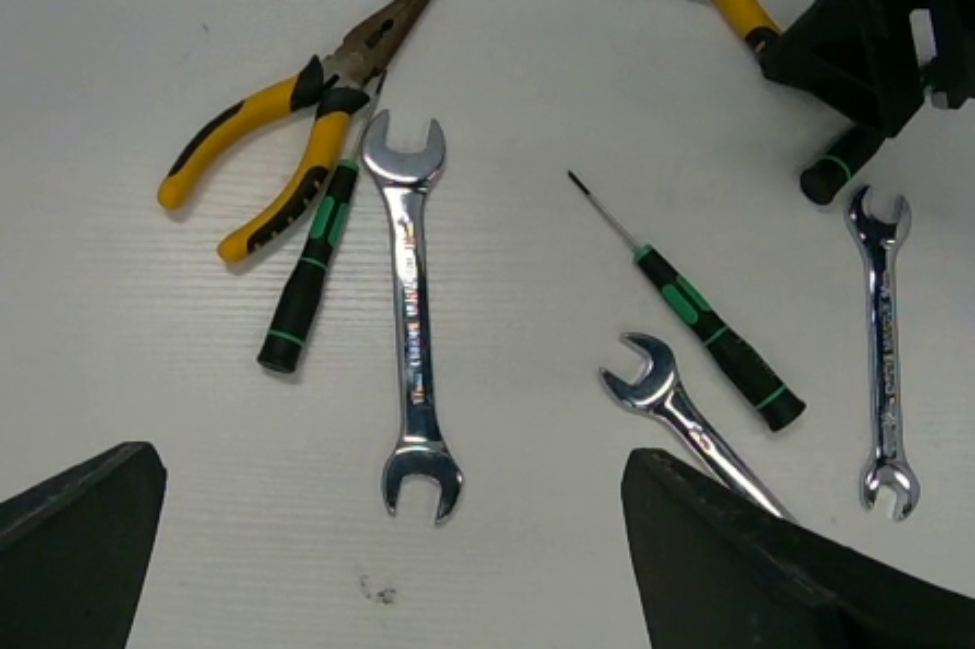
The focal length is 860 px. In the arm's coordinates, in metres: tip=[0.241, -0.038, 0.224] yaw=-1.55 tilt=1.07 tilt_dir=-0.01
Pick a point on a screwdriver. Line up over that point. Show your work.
Screwdriver: at (744, 366)
Spot straight below the gripper: (381, 503)
Error right in the image ≈ 0.152 m
Error up in the image ≈ 0.057 m
Image right, in the arm's axes = (cos(yaw), sin(yaw)) = (cos(-1.55), sin(-1.55)) = (0.021, -1.000)
Image up, in the arm's axes = (-sin(yaw), cos(yaw)) = (1.000, 0.021)
Move = error right × image right + error up × image up = 0.152 × (0.021, -1.000) + 0.057 × (1.000, 0.021) = (0.060, -0.151) m
Target = tip + move = (0.241, -0.038) + (0.060, -0.151) = (0.301, -0.189) m
Distance to move = √(0.060² + (-0.151)²) = 0.162 m
Lined up before the move (within 0.02 m)? 0.162 ≥ 0.02, so no
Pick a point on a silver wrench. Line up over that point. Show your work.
Silver wrench: at (661, 398)
Spot straight below the gripper: (381, 503)
Error right in the image ≈ 0.119 m
Error up in the image ≈ 0.045 m
Image right, in the arm's axes = (cos(yaw), sin(yaw)) = (cos(-1.55), sin(-1.55)) = (0.021, -1.000)
Image up, in the arm's axes = (-sin(yaw), cos(yaw)) = (1.000, 0.021)
Move = error right × image right + error up × image up = 0.119 × (0.021, -1.000) + 0.045 × (1.000, 0.021) = (0.047, -0.118) m
Target = tip + move = (0.241, -0.038) + (0.047, -0.118) = (0.288, -0.156) m
Distance to move = √(0.047² + (-0.118)²) = 0.127 m
Lined up before the move (within 0.02 m)? 0.127 ≥ 0.02, so no
